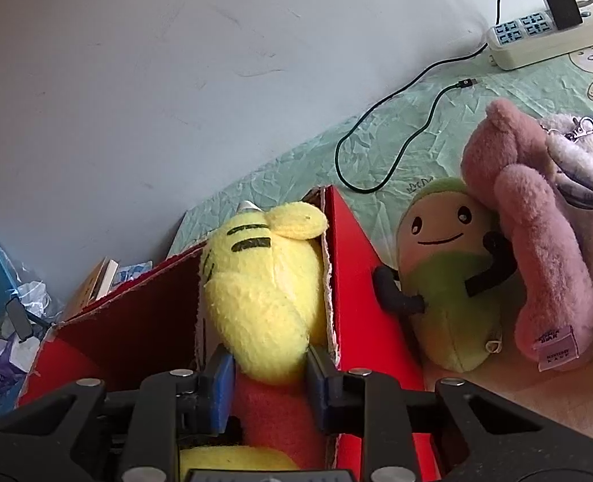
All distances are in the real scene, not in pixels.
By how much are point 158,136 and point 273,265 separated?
556mm

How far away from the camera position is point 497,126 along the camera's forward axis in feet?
0.702

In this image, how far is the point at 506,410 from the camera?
0.071 meters

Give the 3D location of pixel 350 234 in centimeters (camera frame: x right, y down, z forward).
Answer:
(2.9, -0.4, 22.7)

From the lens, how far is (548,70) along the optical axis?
0.407 meters

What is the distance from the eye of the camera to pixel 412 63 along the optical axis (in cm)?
56.5

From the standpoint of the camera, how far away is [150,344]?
327mm

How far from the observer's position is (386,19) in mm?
528

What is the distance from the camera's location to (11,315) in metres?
0.703

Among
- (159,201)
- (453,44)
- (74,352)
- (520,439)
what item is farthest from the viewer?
(159,201)

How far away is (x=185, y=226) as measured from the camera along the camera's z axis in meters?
0.677

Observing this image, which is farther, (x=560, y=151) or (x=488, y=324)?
(x=488, y=324)

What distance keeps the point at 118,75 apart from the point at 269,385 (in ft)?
1.983

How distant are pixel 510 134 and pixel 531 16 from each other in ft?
1.290

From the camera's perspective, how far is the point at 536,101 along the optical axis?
0.385m

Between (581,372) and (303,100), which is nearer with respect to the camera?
(581,372)

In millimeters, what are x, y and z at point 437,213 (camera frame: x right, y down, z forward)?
(88, -17, 255)

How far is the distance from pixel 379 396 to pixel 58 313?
89.2cm

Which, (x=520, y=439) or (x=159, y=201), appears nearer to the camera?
(x=520, y=439)

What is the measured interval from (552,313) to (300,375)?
11.9 centimetres

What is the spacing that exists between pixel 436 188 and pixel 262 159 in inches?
17.16

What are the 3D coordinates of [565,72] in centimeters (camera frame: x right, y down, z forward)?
(30.8, -19.2, 38.4)

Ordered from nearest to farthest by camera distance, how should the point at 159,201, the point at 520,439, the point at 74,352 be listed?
the point at 520,439
the point at 74,352
the point at 159,201
